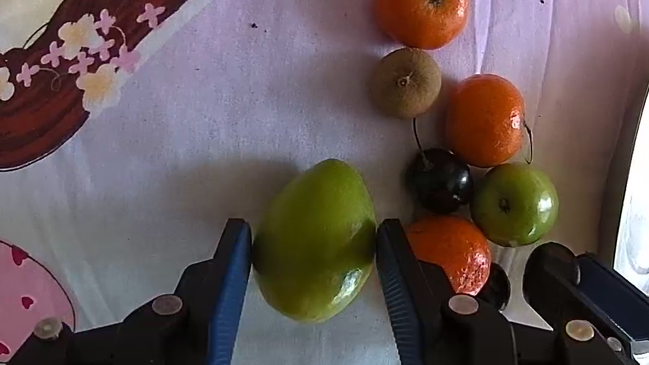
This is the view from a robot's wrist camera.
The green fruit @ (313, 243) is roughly 0.038 m across.
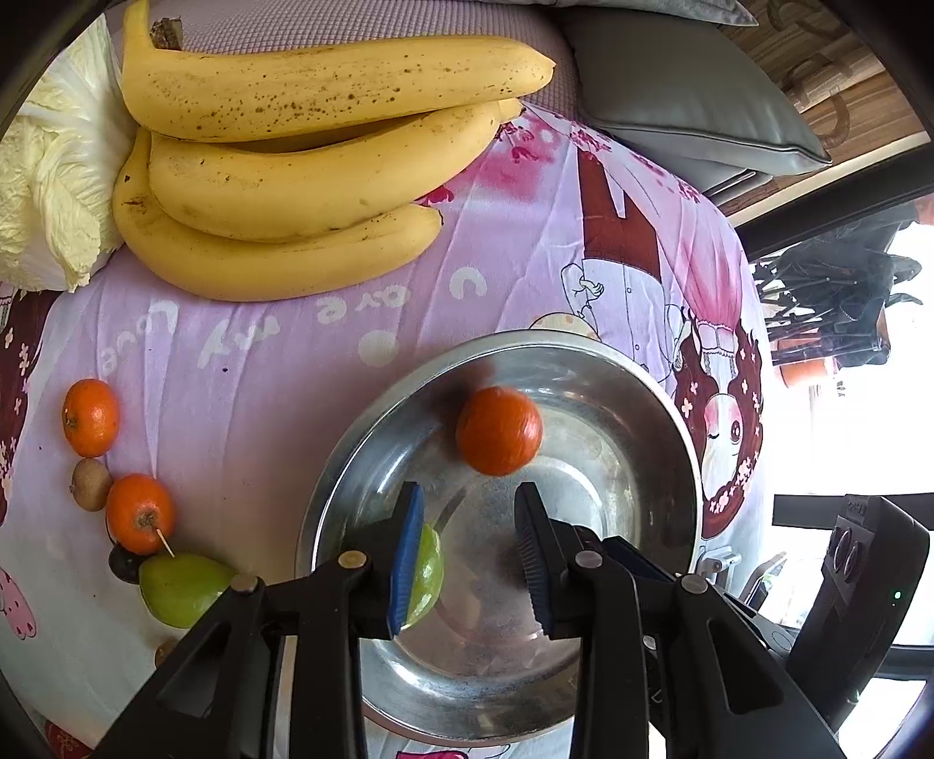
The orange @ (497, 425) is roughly 0.039 m across.
